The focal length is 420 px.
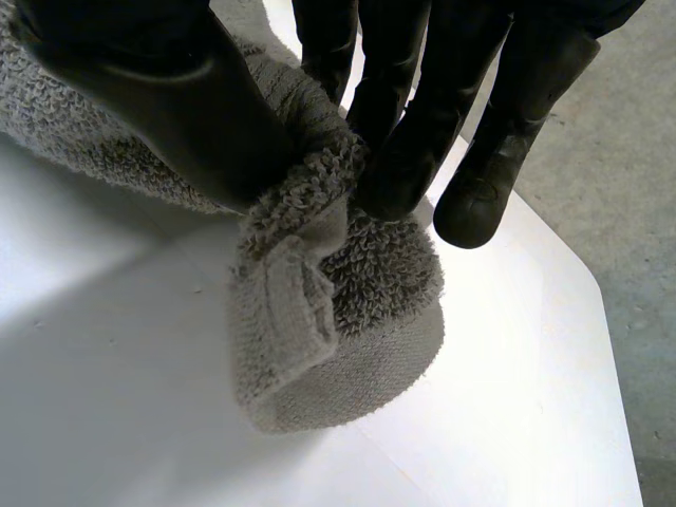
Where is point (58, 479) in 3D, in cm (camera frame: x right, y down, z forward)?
(-8.5, 7.0, 12.6)

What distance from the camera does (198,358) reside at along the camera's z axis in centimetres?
17.3

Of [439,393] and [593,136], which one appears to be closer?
[439,393]

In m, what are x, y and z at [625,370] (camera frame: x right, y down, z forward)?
(0.487, 0.201, 0.689)

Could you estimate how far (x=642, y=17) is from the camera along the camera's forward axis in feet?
1.632

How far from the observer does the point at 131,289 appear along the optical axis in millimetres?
172

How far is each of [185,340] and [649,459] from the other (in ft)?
2.977

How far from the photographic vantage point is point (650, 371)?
672 mm

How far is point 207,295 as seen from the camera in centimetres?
19.3

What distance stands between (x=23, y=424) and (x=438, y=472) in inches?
7.28

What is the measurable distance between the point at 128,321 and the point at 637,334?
75.7cm

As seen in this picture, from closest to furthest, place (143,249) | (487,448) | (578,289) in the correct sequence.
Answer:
1. (143,249)
2. (487,448)
3. (578,289)

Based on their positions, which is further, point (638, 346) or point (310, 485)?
point (638, 346)

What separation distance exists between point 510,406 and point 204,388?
8.77 inches

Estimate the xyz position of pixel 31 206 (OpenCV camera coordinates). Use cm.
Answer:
(-12.3, -1.8, 16.7)

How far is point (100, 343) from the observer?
0.153 meters

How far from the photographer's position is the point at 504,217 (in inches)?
20.76

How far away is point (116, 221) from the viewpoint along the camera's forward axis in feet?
0.610

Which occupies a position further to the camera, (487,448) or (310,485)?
(487,448)

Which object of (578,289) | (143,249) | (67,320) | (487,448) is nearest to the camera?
(67,320)

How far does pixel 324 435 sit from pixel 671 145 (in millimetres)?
606

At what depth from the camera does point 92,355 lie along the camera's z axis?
0.490 feet

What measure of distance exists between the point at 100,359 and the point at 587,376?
427mm
